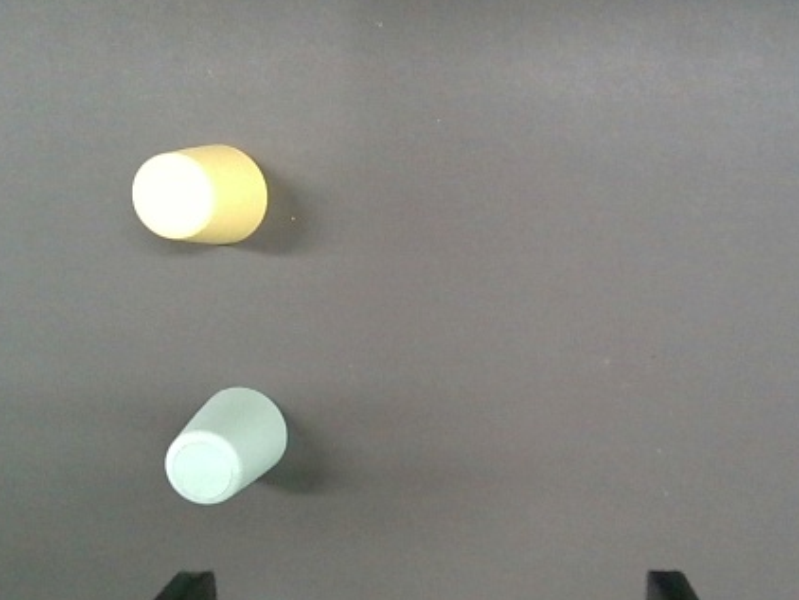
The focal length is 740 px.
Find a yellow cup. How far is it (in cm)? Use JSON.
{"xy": [192, 194], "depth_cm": 47.9}
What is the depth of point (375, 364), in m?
0.589
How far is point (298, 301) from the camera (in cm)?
58.1
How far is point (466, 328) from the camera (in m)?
0.580
